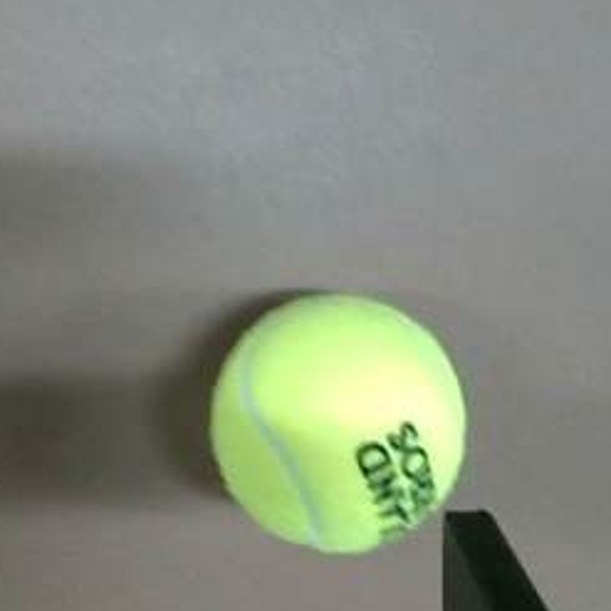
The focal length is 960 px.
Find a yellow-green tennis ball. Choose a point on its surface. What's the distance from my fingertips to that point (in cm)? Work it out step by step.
Where the fingertips would meet: pixel (162, 540), depth: about 16.4 cm
Yellow-green tennis ball: pixel (337, 416), depth: about 23.1 cm
Ahead = object depth - fingertip depth = 23.1 - 16.4 = 6.7 cm
Right of the fingertips: about 3.8 cm
Down from the fingertips: about -0.6 cm
Straight-line distance = sqrt(ahead^2 + right^2 + down^2) = sqrt(6.7^2 + 3.8^2 + (-0.6)^2) = 7.7 cm
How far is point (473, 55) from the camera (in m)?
0.294
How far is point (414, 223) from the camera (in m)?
0.295
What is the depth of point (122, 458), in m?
0.285
